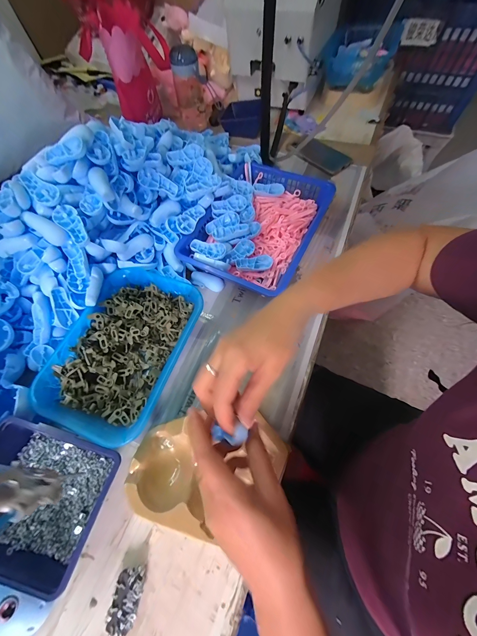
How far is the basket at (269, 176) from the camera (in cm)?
48.7
